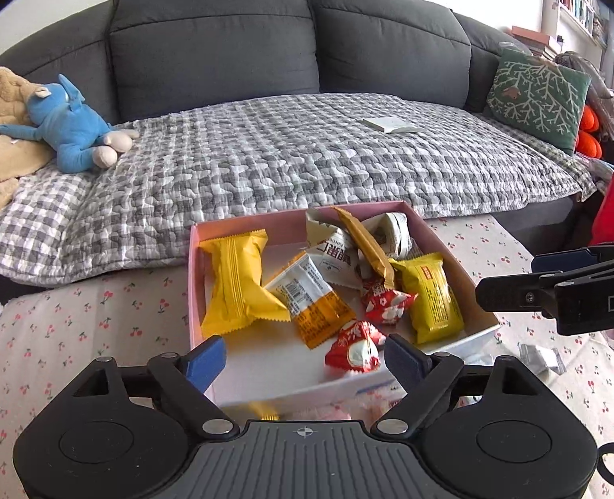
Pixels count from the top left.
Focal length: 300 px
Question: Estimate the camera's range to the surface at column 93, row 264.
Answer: Around 283 mm.

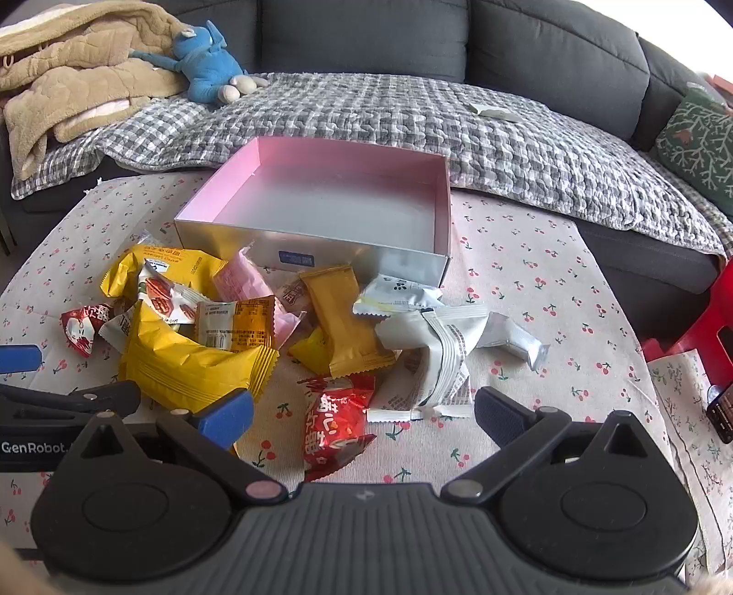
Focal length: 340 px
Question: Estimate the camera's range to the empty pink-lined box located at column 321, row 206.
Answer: Around 366 mm.

